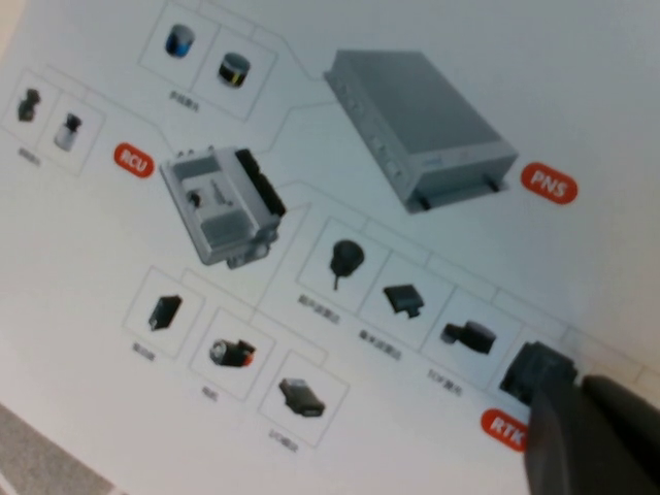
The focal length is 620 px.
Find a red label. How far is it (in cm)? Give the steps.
Location: (541, 179)
Endpoints: (523, 170), (576, 196)
Span in the image = √((576 - 523)² + (196 - 170)²) = 59 px
Physical span ≈ 1.1 cm
Depth = focal length · physical span / span in the image = 620 · 1.1 / 59 = 11.6 cm
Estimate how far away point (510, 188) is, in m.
0.13
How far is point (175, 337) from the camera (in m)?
0.15
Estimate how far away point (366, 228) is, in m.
0.13
